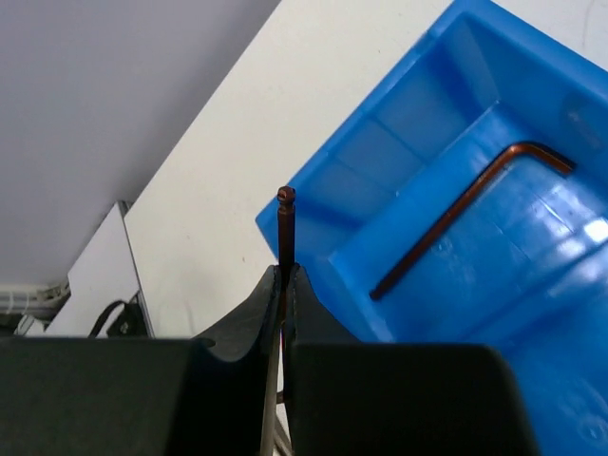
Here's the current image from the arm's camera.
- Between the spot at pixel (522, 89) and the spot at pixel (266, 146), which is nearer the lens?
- The spot at pixel (522, 89).
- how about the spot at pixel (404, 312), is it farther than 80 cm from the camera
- No.
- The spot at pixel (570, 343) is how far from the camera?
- 24.3 cm.
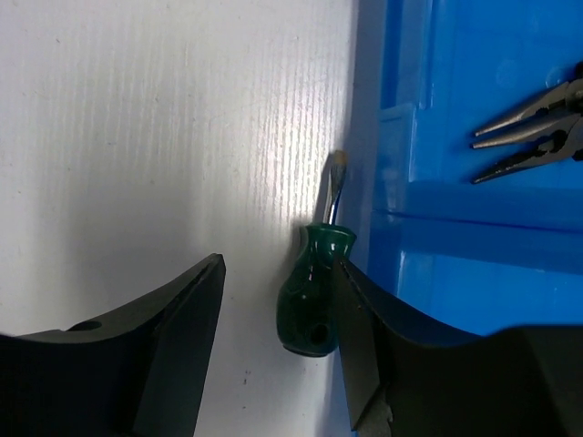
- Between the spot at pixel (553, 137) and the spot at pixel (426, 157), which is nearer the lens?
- The spot at pixel (426, 157).
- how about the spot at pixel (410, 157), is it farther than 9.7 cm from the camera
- Yes.
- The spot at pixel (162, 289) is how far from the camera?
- 10.3 cm.
